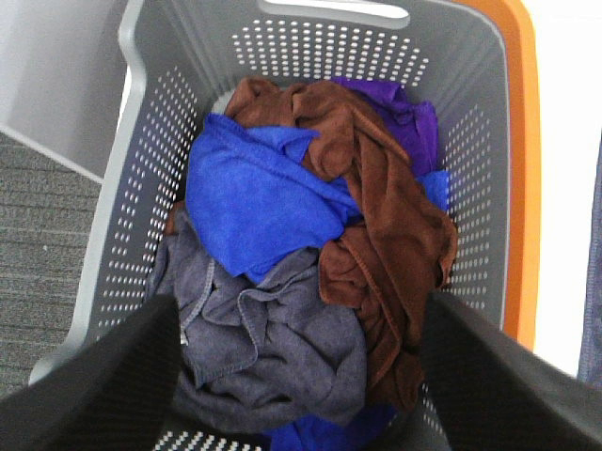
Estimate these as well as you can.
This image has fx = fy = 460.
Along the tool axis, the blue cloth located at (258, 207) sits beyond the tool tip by 269 millimeters.
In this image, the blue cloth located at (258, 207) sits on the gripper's left.
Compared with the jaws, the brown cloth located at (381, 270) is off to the right.
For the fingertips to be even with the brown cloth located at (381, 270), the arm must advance 232 millimeters.
